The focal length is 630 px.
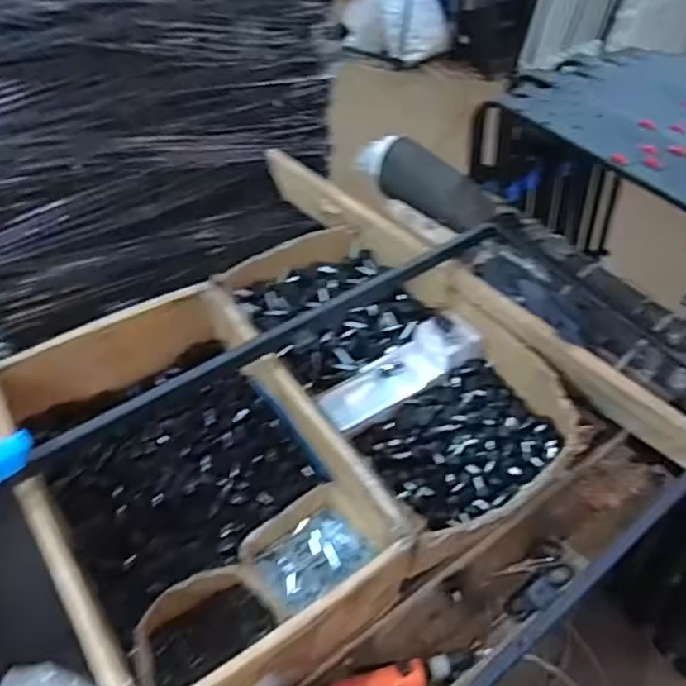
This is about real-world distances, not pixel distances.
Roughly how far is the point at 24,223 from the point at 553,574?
4.328 ft

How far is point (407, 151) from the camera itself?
1246mm

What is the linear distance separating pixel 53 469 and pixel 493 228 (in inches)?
30.50

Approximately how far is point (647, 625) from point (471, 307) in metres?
0.944

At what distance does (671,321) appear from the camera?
0.943 m

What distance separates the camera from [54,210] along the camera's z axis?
147.7 centimetres

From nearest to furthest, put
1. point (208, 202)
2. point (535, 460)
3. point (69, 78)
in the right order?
point (535, 460) → point (69, 78) → point (208, 202)

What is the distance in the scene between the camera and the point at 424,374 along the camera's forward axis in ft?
3.249

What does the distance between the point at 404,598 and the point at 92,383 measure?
551 mm

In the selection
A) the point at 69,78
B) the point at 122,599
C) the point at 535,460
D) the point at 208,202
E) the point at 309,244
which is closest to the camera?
the point at 122,599

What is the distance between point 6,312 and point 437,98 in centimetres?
183.3

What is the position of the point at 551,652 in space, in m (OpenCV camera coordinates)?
(0.460, 0.681, 1.382)

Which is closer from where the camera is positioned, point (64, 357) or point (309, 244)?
point (64, 357)

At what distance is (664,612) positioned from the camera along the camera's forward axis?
139.0 centimetres

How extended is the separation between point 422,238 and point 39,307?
1.022 metres

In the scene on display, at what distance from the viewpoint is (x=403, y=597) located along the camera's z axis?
0.834 m

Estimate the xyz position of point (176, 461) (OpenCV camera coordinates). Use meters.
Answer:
(-0.245, 0.175, 0.944)

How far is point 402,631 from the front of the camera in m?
0.840

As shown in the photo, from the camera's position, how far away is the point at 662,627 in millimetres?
1405

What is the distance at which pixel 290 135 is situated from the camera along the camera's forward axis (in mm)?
1650

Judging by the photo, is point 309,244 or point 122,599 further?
point 309,244

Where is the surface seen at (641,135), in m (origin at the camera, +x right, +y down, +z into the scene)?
(0.466, -0.324, 0.954)

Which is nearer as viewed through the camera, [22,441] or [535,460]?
[22,441]
